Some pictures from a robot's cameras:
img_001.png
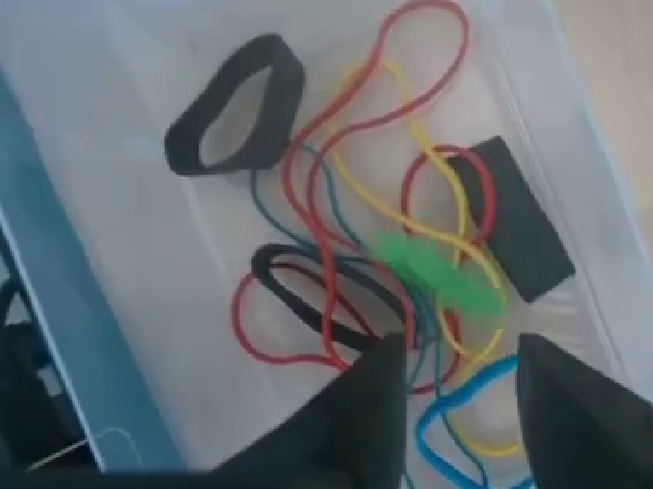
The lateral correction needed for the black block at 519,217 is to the right.
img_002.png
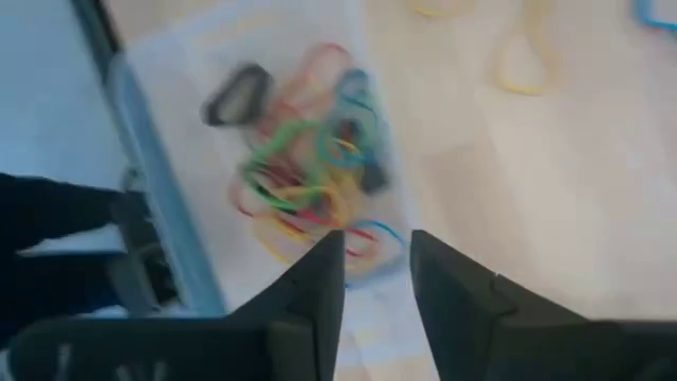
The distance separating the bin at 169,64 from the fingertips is 23.8 centimeters.
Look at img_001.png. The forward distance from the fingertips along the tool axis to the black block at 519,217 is 8.5 centimeters.
